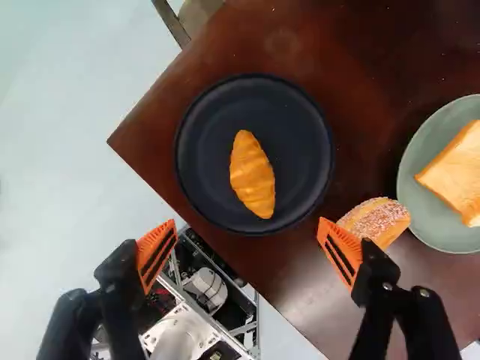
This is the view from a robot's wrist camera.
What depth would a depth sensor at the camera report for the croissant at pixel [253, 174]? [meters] About 0.26 meters.
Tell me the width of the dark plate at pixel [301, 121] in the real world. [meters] About 0.25 meters.
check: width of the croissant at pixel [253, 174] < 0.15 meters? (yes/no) Yes.
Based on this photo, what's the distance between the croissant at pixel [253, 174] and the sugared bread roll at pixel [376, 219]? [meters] About 0.19 meters.
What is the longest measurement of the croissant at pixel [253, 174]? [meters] About 0.12 meters.
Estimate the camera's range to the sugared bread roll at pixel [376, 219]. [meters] About 0.26 meters.
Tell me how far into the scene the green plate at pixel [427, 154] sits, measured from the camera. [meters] About 0.28 meters.
